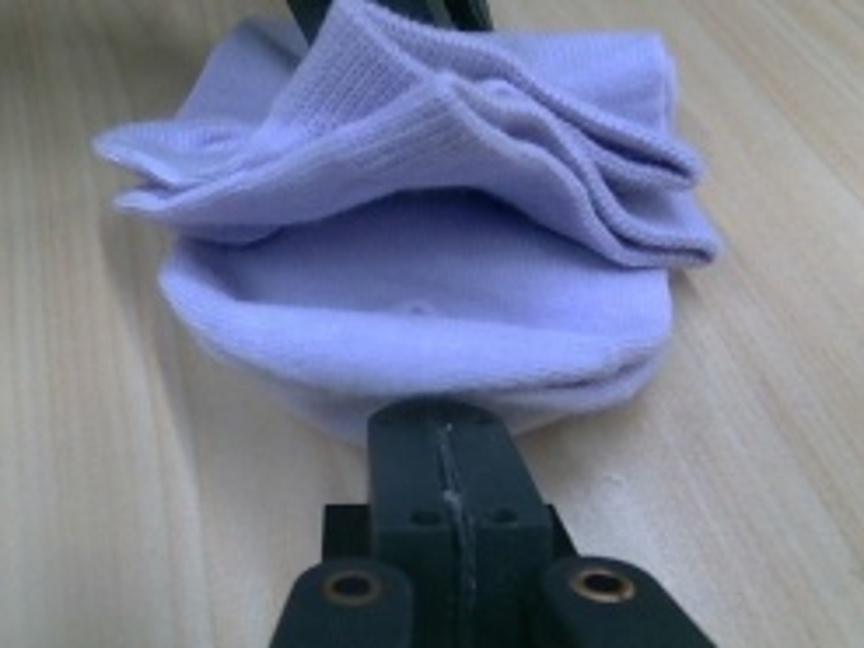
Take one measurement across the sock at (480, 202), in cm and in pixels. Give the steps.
Actual span ≈ 8.0 cm
Opposite edges: (163, 284), (691, 149)
Apparent span = sqrt((691 - 163)^2 + (284 - 149)^2) = 545 px
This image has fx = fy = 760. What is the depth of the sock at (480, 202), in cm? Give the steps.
Distance = focal length * actual span / apparent span = 760 * 8.0 / 545 = 11.2 cm
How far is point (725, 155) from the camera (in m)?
0.147
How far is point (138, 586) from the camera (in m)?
0.110
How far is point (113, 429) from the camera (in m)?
0.124
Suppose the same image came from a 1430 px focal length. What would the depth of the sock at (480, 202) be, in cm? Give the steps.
Distance = focal length * actual span / apparent span = 1430 * 8.0 / 545 = 21.0 cm
